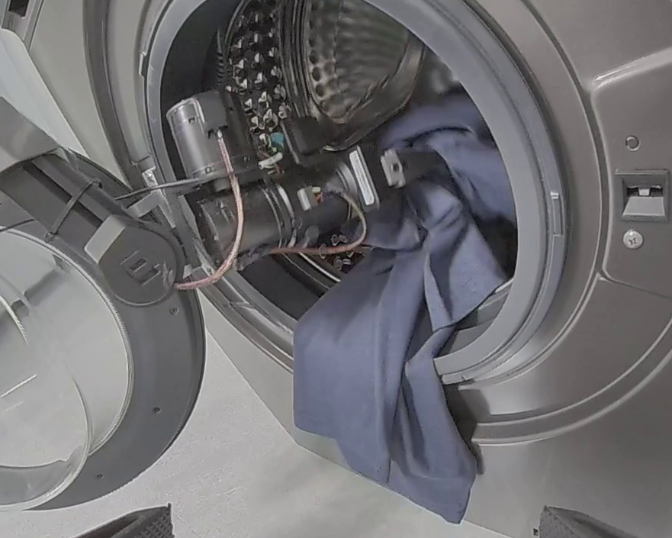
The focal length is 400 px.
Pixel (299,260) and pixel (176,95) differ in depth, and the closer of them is pixel (176,95).
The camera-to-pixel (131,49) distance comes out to 257 mm.
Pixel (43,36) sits 293 mm from the camera.
